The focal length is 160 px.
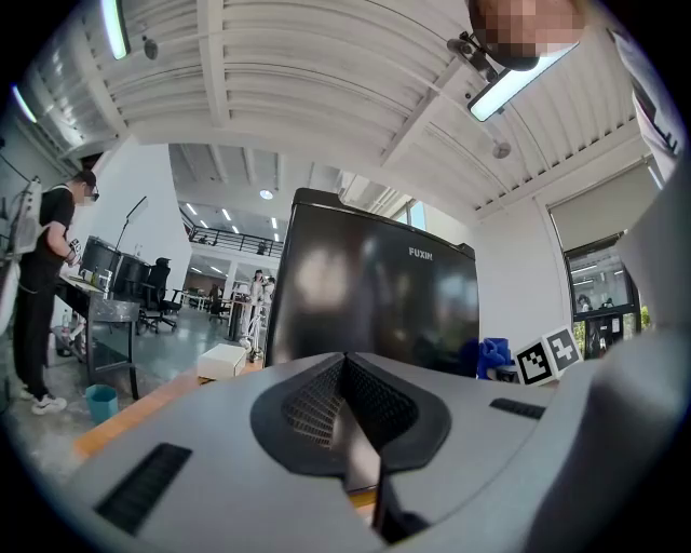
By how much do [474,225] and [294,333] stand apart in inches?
132.32

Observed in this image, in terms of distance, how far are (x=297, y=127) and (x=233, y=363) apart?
83.78 inches

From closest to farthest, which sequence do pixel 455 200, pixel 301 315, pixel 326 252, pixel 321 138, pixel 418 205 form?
pixel 301 315
pixel 326 252
pixel 321 138
pixel 455 200
pixel 418 205

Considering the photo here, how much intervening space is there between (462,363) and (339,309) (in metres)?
0.279

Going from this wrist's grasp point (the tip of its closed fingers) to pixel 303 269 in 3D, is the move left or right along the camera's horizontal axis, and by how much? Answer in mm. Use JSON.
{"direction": "left", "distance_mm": 58}

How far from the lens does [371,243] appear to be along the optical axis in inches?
9.13

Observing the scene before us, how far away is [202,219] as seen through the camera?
5555 mm

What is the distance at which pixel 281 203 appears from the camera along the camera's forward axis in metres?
6.353

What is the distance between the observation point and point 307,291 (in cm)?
19.5

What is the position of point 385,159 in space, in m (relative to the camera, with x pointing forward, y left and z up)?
(1.586, -0.473, 1.299)

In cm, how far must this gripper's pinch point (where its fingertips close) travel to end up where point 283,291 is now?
11.6

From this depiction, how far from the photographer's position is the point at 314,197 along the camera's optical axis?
0.730 feet

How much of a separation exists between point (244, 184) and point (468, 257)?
26.484ft

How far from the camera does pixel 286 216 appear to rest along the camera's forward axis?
645.0cm

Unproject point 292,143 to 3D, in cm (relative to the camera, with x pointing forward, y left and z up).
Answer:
(139.6, 54.3, 137.9)

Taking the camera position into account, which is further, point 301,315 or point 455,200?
point 455,200

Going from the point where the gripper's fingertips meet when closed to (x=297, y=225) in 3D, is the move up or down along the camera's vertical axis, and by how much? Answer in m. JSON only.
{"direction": "up", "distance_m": 0.119}

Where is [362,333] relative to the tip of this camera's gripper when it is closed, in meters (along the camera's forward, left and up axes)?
(0.094, -0.016, -0.023)

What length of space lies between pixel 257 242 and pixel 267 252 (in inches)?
22.43

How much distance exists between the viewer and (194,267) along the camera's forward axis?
5.280 m

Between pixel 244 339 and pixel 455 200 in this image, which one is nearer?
pixel 244 339

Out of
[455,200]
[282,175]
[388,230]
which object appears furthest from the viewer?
[282,175]

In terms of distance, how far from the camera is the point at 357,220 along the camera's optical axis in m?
0.233

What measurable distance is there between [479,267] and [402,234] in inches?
117.74

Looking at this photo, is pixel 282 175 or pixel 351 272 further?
pixel 282 175

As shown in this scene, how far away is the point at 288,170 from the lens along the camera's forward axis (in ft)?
18.148

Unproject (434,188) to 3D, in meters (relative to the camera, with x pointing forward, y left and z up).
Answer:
(1.974, -1.276, 1.215)
